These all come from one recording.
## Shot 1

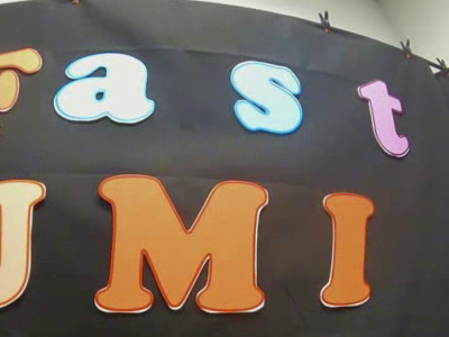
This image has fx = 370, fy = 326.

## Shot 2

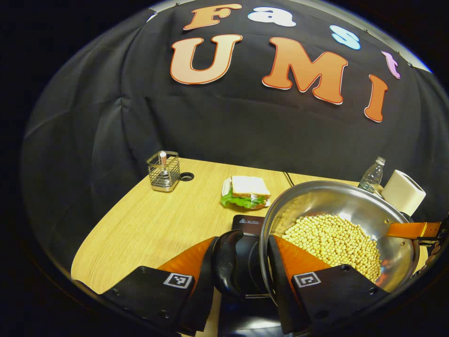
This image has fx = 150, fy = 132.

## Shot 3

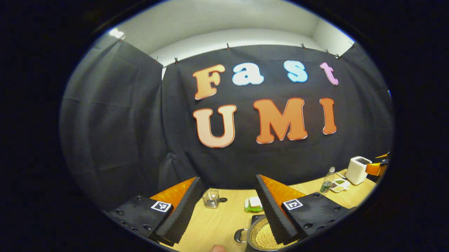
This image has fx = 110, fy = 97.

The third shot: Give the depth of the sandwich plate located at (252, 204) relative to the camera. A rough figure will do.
Approximately 42 centimetres.
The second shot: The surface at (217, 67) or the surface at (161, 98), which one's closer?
The surface at (217, 67).
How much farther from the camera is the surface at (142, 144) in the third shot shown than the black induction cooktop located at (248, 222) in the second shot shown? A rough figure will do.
25 centimetres.
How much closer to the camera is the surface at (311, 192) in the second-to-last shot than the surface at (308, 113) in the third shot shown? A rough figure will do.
38 centimetres.
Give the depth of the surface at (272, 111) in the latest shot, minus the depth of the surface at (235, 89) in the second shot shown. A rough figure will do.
16 centimetres.
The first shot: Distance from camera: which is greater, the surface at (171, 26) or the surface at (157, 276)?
The surface at (171, 26).
